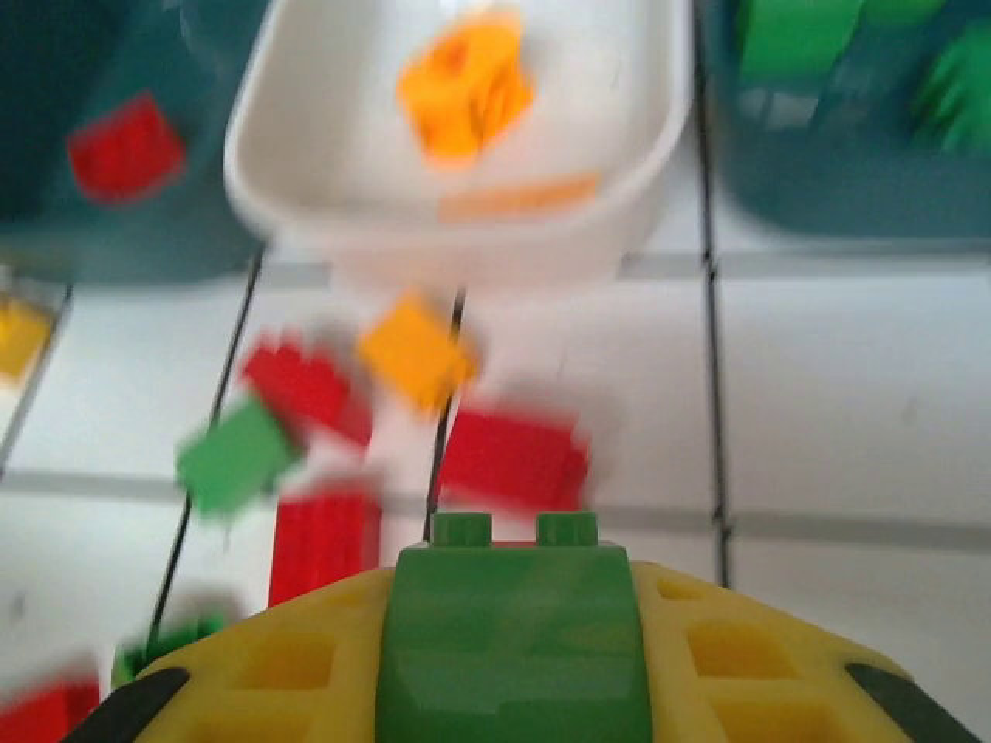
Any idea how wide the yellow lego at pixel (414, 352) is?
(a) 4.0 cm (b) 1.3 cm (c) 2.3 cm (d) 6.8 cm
(a)
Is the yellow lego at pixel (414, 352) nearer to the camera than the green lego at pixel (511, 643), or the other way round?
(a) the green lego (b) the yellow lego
(a)
